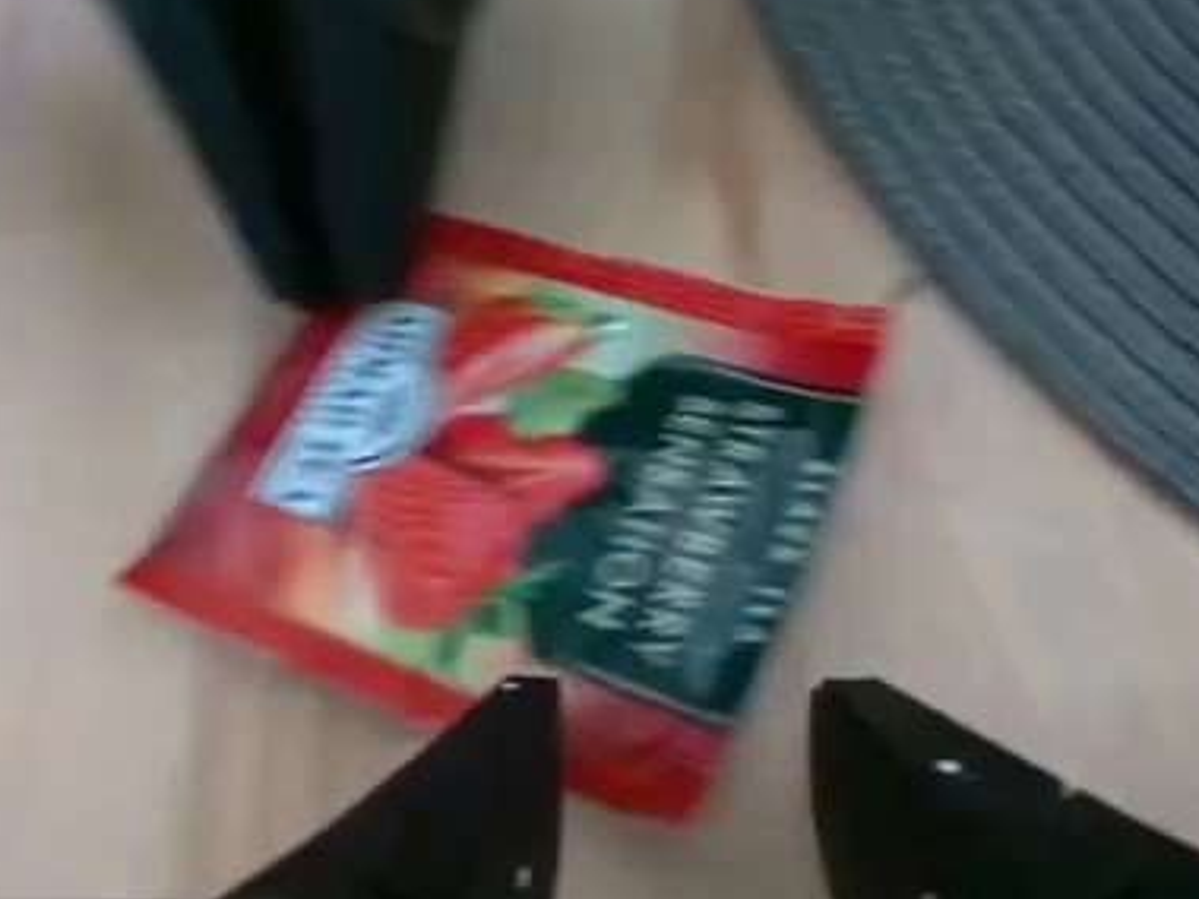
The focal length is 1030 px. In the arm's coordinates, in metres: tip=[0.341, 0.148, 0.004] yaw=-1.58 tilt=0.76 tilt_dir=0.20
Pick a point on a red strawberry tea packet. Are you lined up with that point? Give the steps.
Red strawberry tea packet: at (514, 489)
Spot straight below the gripper: (690, 711)
Gap right in the image ≈ -0.021 m
Gap up in the image ≈ 0.028 m
Image right, in the arm's axes = (cos(yaw), sin(yaw)) = (cos(-1.58), sin(-1.58)) = (-0.009, -1.000)
Image up, in the arm's axes = (-sin(yaw), cos(yaw)) = (1.000, -0.009)
Move = gap right × image right + gap up × image up = -0.021 × (-0.009, -1.000) + 0.028 × (1.000, -0.009) = (0.028, 0.021) m
New position = tip + move = (0.341, 0.148) + (0.028, 0.021) = (0.369, 0.169) m
Length of the move = √(0.028² + 0.021²) = 0.035 m
Lined up (within 0.02 m)? 0.035 ≥ 0.02, so no
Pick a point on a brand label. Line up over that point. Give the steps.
Brand label: at (362, 422)
Spot straight below the gripper: (690, 711)
Gap right in the image ≈ -0.042 m
Gap up in the image ≈ 0.039 m
Image right, in the arm's axes = (cos(yaw), sin(yaw)) = (cos(-1.58), sin(-1.58)) = (-0.009, -1.000)
Image up, in the arm's axes = (-sin(yaw), cos(yaw)) = (1.000, -0.009)
Move = gap right × image right + gap up × image up = -0.042 × (-0.009, -1.000) + 0.039 × (1.000, -0.009) = (0.039, 0.042) m
New position = tip + move = (0.341, 0.148) + (0.039, 0.042) = (0.380, 0.190) m
Length of the move = √(0.039² + 0.042²) = 0.057 m
Lined up already (within 0.02 m)? 0.057 ≥ 0.02, so no
